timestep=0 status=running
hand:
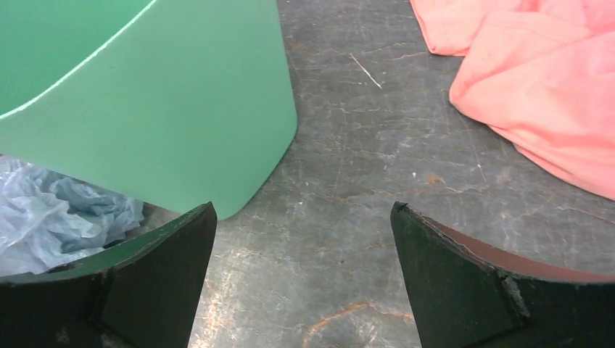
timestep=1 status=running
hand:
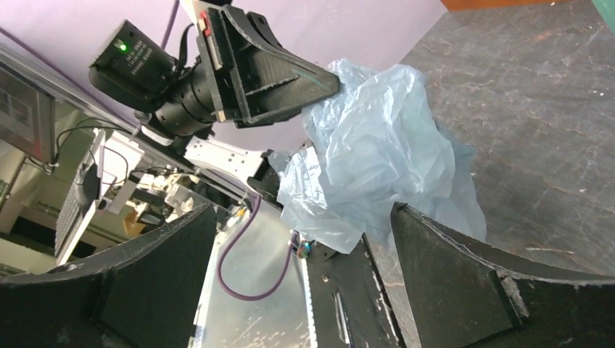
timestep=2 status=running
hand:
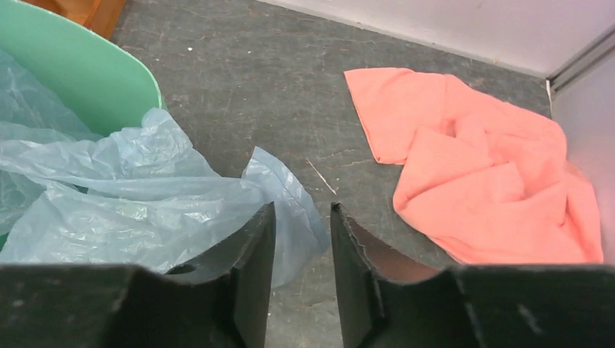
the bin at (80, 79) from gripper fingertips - 7.8 in
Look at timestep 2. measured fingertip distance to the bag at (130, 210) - 3.1 in
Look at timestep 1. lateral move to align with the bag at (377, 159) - right by 1.8 in
